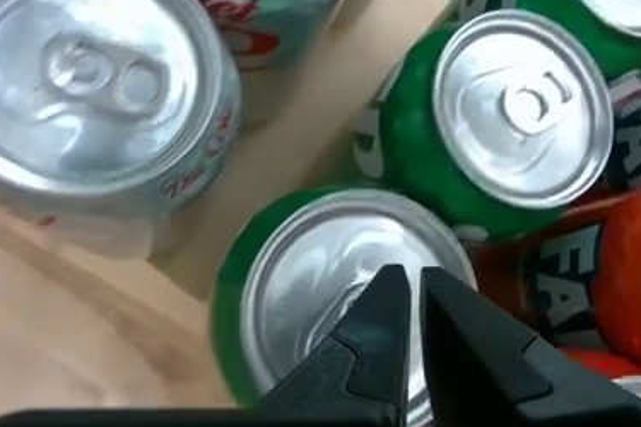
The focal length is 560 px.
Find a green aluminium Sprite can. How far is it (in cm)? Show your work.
Position in the image: (484, 122)
Opposite edges: (403, 58), (585, 189)
Size in pixels = sqrt((585 - 403)^2 + (189 - 58)^2) = 224 px
Actual size: about 6.0 cm
Depth = focal length * actual size / size in pixels = 560 * 6.0 / 224 = 15.0 cm
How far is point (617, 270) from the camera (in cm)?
16.3
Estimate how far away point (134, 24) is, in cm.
11.9
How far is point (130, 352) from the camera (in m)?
0.347
